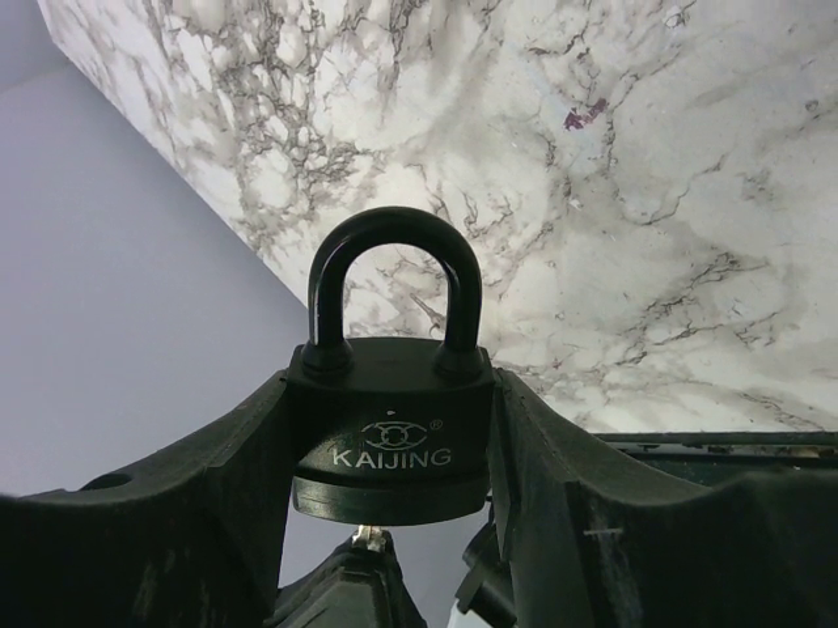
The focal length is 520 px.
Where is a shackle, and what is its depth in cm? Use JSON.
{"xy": [385, 225], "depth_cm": 11.8}
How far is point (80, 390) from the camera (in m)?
0.62
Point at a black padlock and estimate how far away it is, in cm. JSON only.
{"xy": [390, 411], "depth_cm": 12.8}
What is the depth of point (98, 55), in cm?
56.7
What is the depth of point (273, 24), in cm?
33.2
